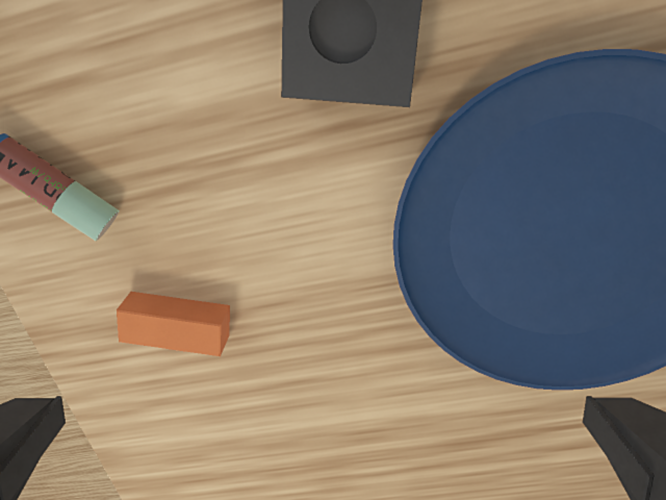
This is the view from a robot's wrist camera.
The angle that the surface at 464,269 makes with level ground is 0 deg.
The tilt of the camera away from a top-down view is 27 deg.
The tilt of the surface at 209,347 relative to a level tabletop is 0 deg.
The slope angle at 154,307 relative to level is 90 deg.
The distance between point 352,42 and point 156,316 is 0.19 m.
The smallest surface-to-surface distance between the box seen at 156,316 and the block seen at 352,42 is 0.13 m.
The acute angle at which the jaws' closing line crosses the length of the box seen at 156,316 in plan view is 6 deg.
